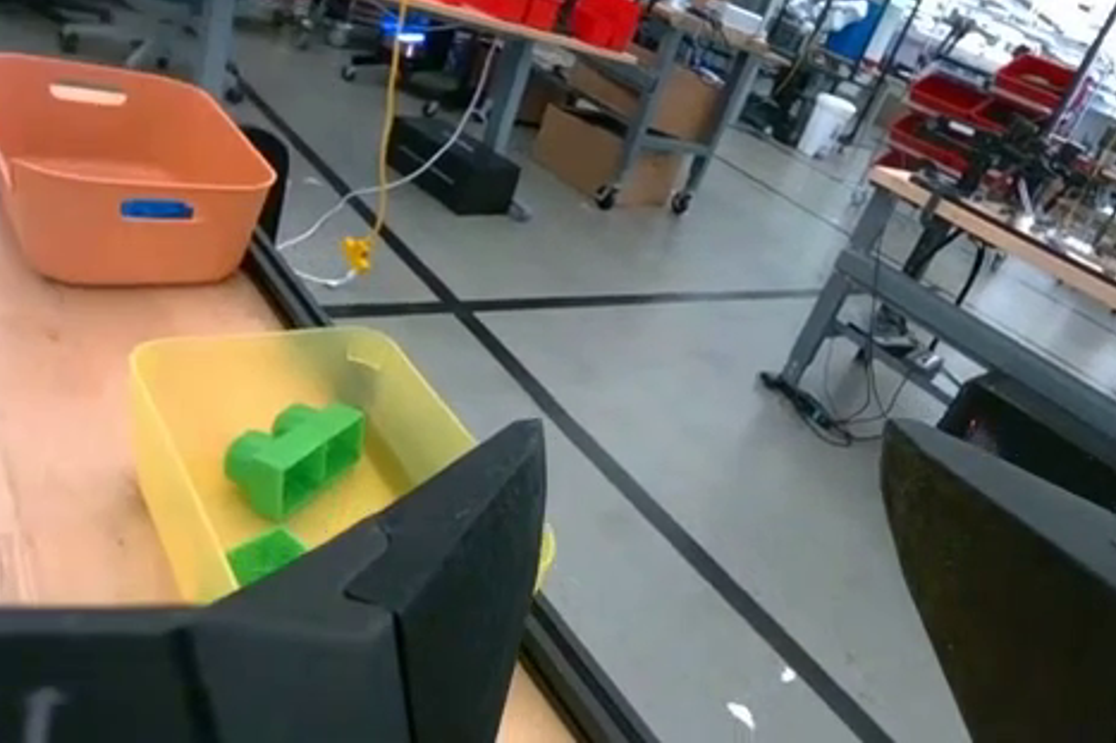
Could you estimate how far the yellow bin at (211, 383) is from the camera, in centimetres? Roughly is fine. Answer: Depth: 37 cm.
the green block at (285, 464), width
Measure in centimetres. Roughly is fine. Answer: Just about 4 cm.
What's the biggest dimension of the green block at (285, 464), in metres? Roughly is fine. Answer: Roughly 0.06 m at its longest.
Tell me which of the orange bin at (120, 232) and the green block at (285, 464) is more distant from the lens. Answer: The orange bin lies farther out.
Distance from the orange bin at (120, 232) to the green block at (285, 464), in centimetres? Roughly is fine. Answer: About 21 cm, straight-line.
